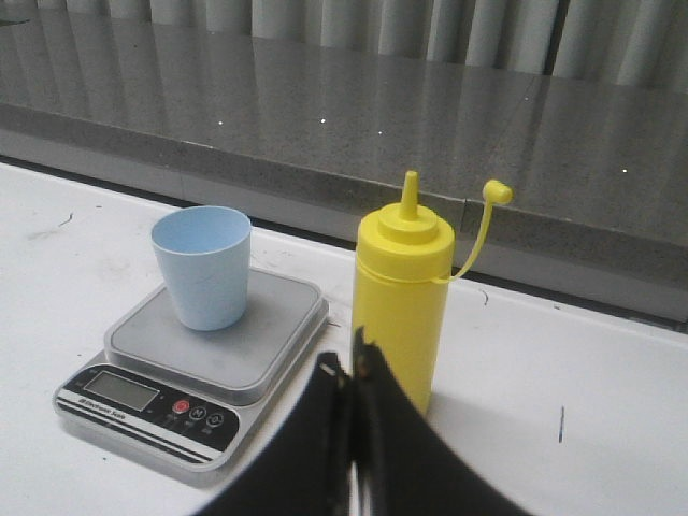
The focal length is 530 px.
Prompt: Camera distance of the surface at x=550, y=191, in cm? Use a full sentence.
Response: The camera sees the surface at x=550, y=191 at a depth of 55.5 cm.

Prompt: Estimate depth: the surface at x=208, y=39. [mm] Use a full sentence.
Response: From the lens, the surface at x=208, y=39 is about 1181 mm away.

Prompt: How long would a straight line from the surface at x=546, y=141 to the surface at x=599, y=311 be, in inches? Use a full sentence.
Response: As the crow flies, the surface at x=546, y=141 to the surface at x=599, y=311 is 9.9 in.

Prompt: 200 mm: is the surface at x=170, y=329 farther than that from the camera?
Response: Yes

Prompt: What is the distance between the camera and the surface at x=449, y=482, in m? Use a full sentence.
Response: The surface at x=449, y=482 sits 0.067 m from the camera.

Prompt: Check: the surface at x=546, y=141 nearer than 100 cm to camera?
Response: Yes

